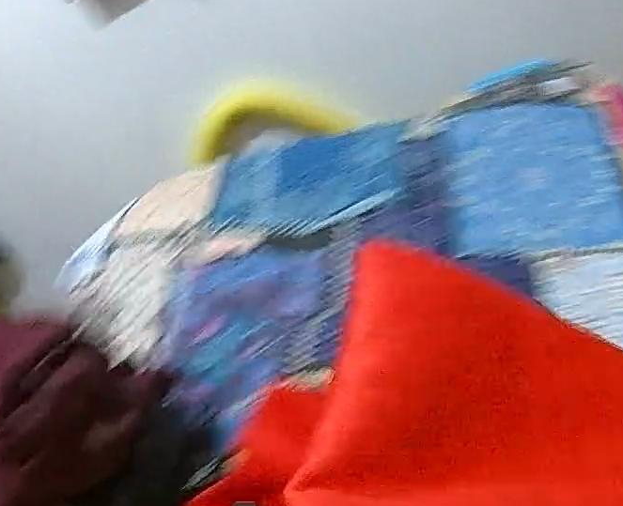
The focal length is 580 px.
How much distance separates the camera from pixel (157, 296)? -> 64.9 cm
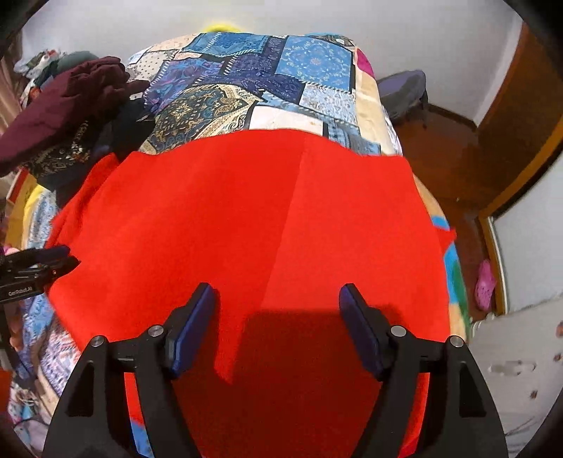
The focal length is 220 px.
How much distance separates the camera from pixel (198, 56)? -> 40.2 cm
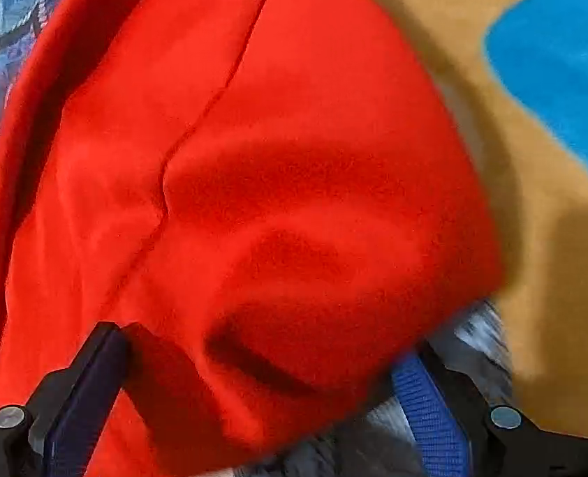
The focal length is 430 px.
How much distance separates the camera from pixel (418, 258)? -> 9.9 cm
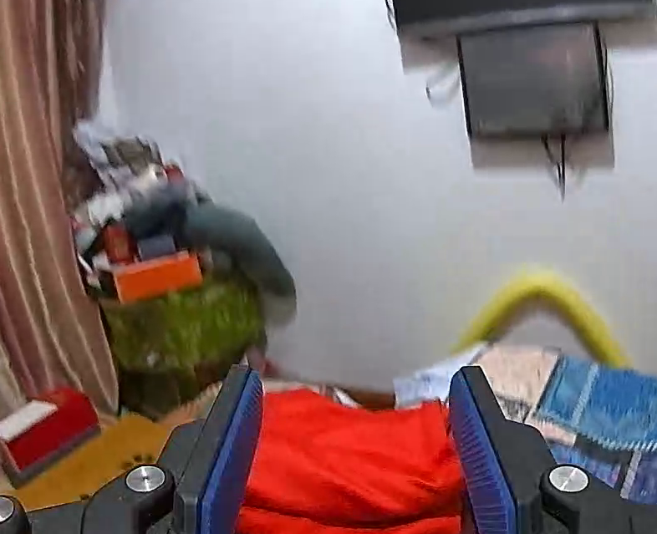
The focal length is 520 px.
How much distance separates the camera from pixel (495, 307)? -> 139.9 cm
